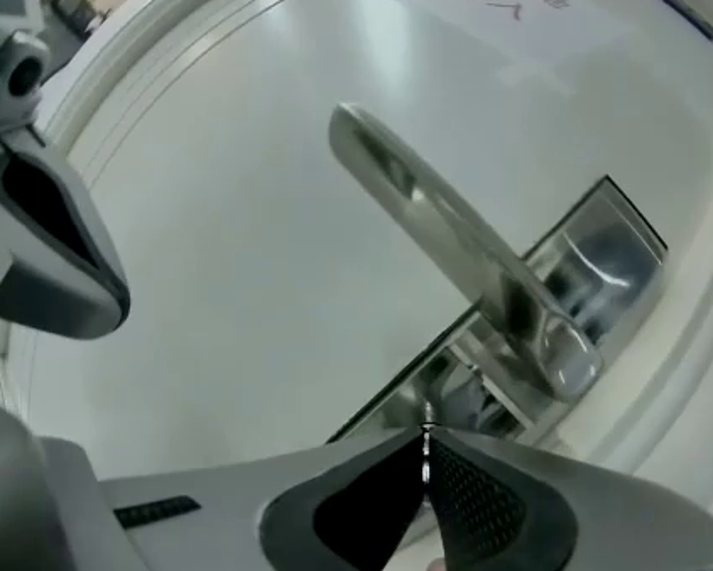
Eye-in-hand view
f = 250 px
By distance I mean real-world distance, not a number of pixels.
Please compute the straight-line distance between the spot at (605, 316) and the spot at (627, 250).
Answer: approx. 4.5 cm
Can you see the lock plate?
Answer: yes
Do you see a metal lever handle anywhere?
Answer: yes
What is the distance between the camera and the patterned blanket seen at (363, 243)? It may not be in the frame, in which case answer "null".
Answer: null
